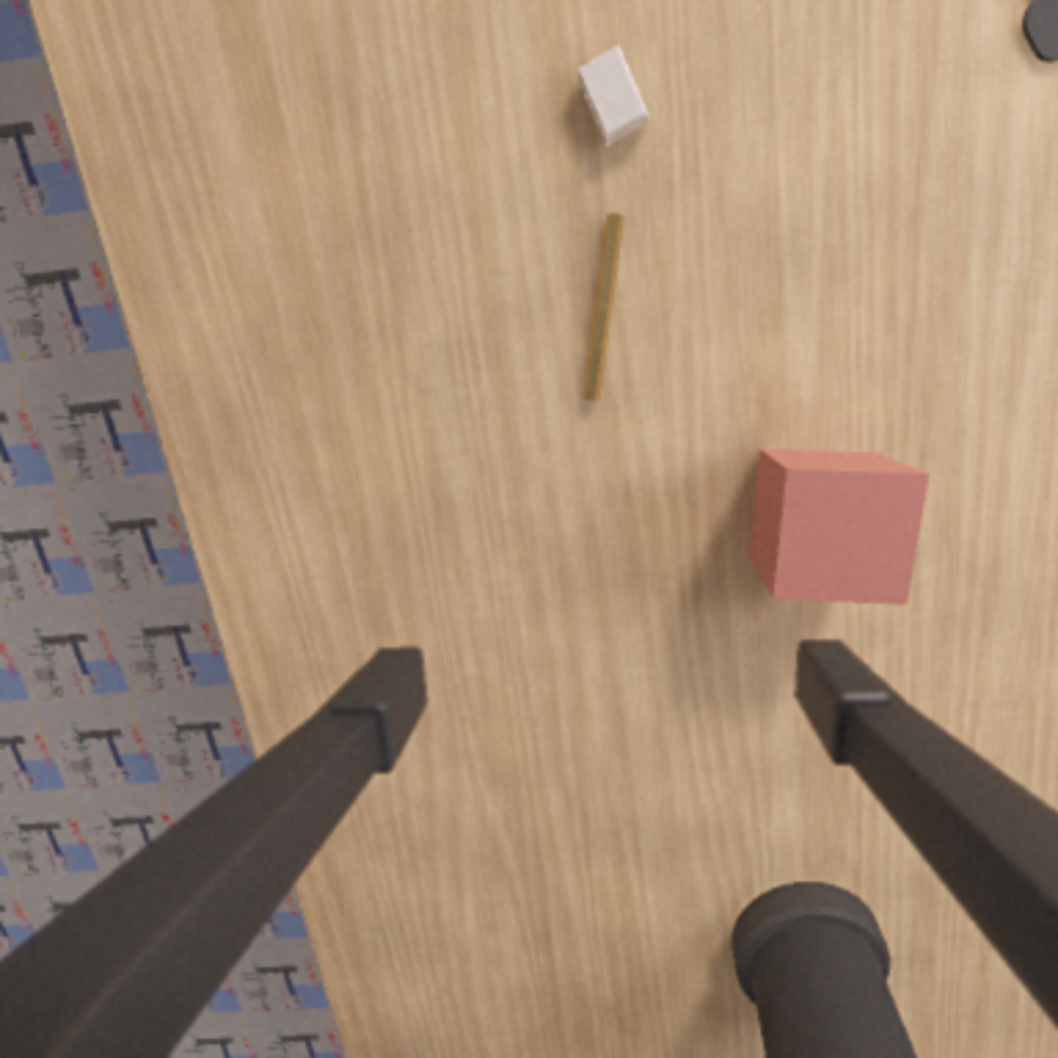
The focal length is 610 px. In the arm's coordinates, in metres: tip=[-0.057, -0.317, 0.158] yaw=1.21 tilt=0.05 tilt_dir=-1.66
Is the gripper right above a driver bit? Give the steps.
Driver bit: at (604, 304)
Spot straight below the gripper: (626, 472)
Error right in the picture ≈ -0.009 m
Error up in the picture ≈ 0.078 m
Picture right, in the arm's axes = (cos(yaw), sin(yaw)) = (cos(1.21), sin(1.21)) = (0.353, 0.936)
Picture up, in the arm's axes = (-sin(yaw), cos(yaw)) = (-0.936, 0.353)
Move = error right × picture right + error up × picture up = -0.009 × (0.353, 0.936) + 0.078 × (-0.936, 0.353) = (-0.076, 0.019) m
New position = tip + move = (-0.057, -0.317) + (-0.076, 0.019) = (-0.133, -0.298) m
Length of the move = √((-0.076)² + 0.019²) = 0.078 m
Lined up (within 0.02 m)? 0.078 ≥ 0.02, so no
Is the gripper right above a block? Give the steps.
Block: at (836, 524)
Spot straight below the gripper: (626, 472)
Error right in the picture ≈ 0.086 m
Error up in the picture ≈ -0.012 m
Picture right, in the arm's axes = (cos(yaw), sin(yaw)) = (cos(1.21), sin(1.21)) = (0.353, 0.936)
Picture up, in the arm's axes = (-sin(yaw), cos(yaw)) = (-0.936, 0.353)
Move = error right × picture right + error up × picture up = 0.086 × (0.353, 0.936) + (-0.012) × (-0.936, 0.353) = (0.042, 0.076) m
New position = tip + move = (-0.057, -0.317) + (0.042, 0.076) = (-0.015, -0.241) m
Length of the move = √(0.042² + 0.076²) = 0.087 m
Lined up (within 0.02 m)? 0.087 ≥ 0.02, so no
